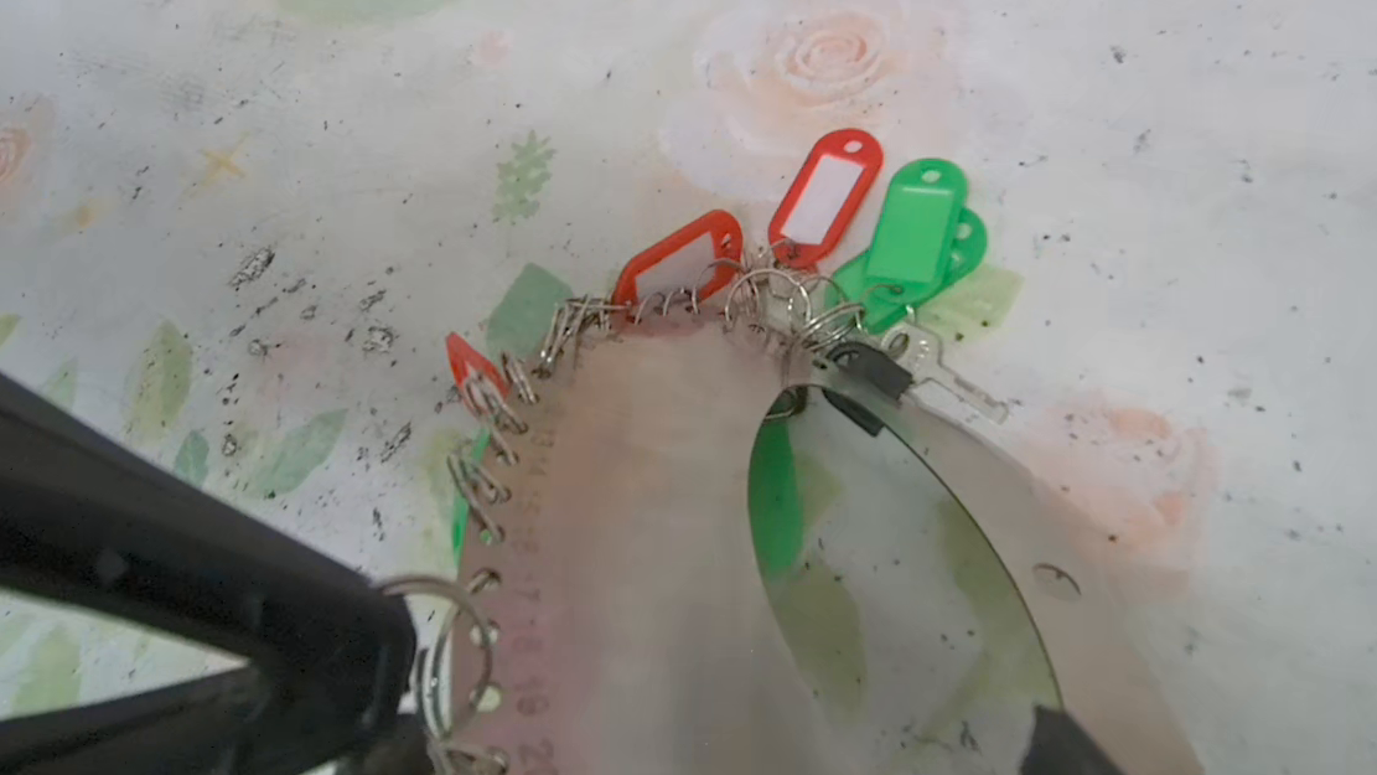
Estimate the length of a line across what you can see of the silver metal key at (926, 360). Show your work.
Real span ≈ 3.1 cm
Opposite edges: (894, 328), (985, 417)
Span in the image = √((985 - 894)² + (417 - 328)²) = 127 px
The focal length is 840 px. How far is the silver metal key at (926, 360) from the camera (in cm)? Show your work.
Depth = focal length × real span / span in the image = 840 × 3.1 / 127 = 20.5 cm
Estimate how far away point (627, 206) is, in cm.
26.9
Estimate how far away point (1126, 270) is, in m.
0.216
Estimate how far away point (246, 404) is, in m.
0.272
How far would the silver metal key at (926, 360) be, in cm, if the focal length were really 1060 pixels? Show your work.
Depth = focal length × real span / span in the image = 1060 × 3.1 / 127 = 25.9 cm
